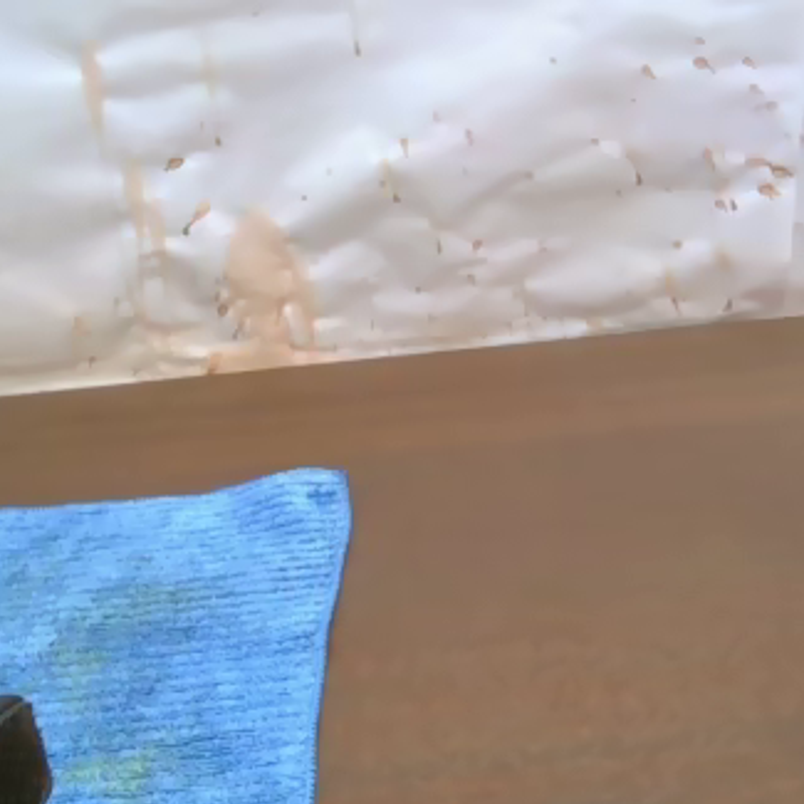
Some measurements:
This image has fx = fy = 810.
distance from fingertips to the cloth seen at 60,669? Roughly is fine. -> ~302 mm
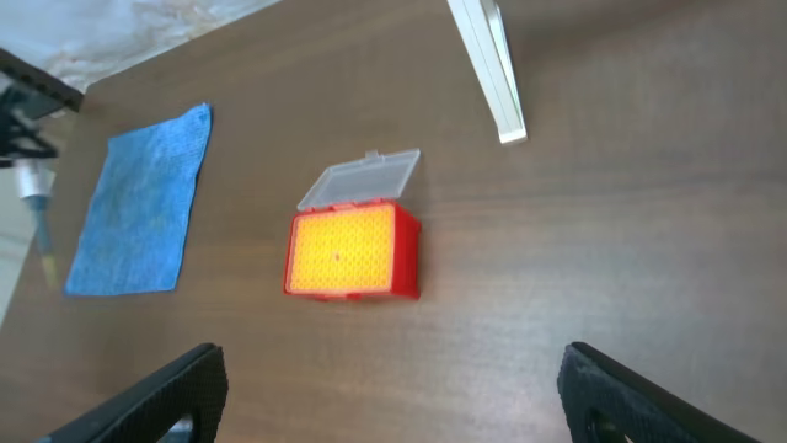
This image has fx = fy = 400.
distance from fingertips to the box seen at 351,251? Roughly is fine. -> ~275 mm
